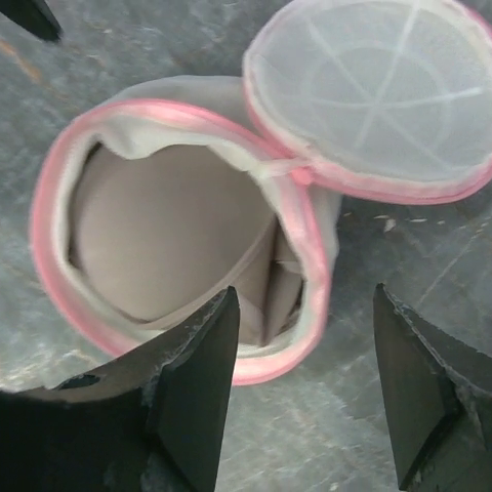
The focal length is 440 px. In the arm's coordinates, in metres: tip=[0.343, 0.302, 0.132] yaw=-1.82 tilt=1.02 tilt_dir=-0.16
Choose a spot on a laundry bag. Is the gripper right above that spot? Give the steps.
Laundry bag: at (199, 173)
Where the gripper would land: (323, 299)
Error right in the image ≈ -0.067 m
Error up in the image ≈ 0.065 m
Image right, in the arm's axes = (cos(yaw), sin(yaw)) = (cos(-1.82), sin(-1.82)) = (-0.247, -0.969)
Image up, in the arm's axes = (-sin(yaw), cos(yaw)) = (0.969, -0.247)
Move = error right × image right + error up × image up = -0.067 × (-0.247, -0.969) + 0.065 × (0.969, -0.247) = (0.080, 0.049) m
Goal = tip + move = (0.343, 0.302) + (0.080, 0.049) = (0.423, 0.351) m
Length of the move = √(0.080² + 0.049²) = 0.094 m
Lined up (within 0.02 m)? 0.094 ≥ 0.02, so no
